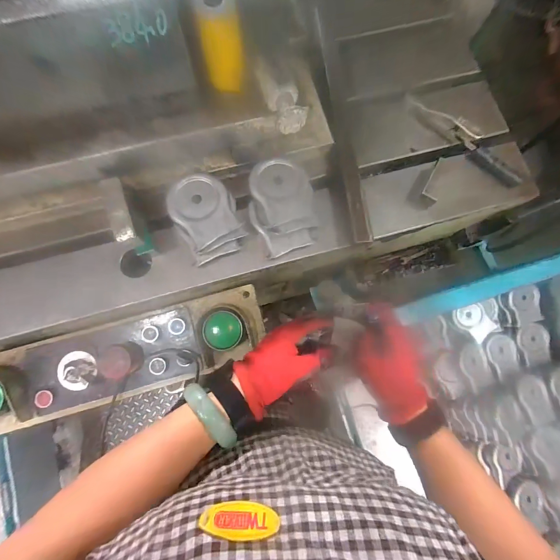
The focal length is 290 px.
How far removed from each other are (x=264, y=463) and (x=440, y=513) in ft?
0.468

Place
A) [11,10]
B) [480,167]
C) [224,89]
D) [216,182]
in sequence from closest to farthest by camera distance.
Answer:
1. [11,10]
2. [224,89]
3. [216,182]
4. [480,167]

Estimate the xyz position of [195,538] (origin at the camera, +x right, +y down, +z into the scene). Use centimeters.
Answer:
(-4.9, 15.1, 16.8)

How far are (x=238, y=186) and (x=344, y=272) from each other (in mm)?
397

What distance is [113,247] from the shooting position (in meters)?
0.510

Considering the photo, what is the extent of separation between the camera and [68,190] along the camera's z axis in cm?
46.6

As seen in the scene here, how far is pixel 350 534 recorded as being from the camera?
17.8 centimetres

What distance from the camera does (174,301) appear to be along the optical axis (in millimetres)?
540

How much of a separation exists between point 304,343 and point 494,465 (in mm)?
884

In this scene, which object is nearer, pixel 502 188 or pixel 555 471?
pixel 502 188

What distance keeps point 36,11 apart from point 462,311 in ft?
3.379

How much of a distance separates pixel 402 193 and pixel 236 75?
1.192ft

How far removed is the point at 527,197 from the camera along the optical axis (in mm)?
572

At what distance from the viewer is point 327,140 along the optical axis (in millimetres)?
521

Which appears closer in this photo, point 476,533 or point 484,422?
point 476,533

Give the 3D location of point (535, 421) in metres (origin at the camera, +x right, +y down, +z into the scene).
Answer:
(0.720, 0.398, 0.811)

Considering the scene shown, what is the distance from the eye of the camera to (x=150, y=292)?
528 millimetres

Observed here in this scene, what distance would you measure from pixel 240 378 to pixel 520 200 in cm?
65.0

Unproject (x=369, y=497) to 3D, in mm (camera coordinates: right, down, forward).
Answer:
(62, 151, 200)

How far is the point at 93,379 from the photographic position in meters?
0.518

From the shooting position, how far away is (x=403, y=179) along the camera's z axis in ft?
1.850

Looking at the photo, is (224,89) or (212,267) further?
(212,267)

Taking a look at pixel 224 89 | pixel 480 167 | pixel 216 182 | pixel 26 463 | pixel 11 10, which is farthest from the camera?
pixel 26 463
